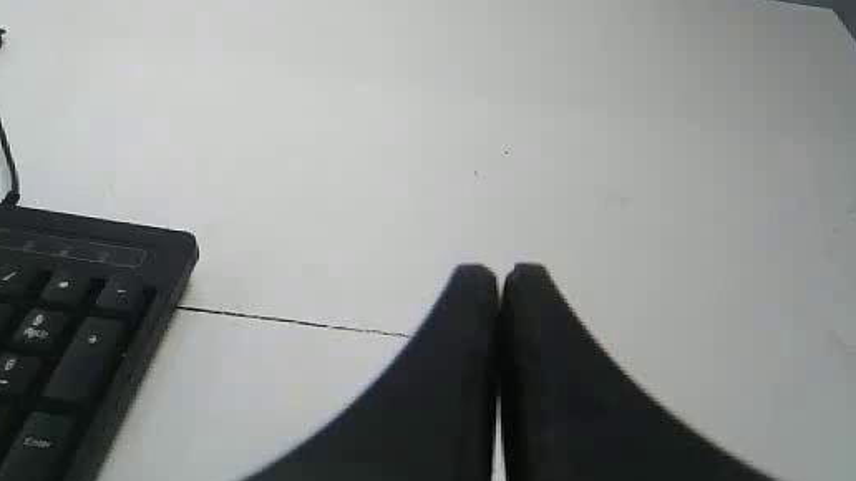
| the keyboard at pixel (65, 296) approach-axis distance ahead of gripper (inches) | 6.1 |
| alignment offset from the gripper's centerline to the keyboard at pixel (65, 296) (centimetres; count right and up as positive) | (-14.9, -8.1) |
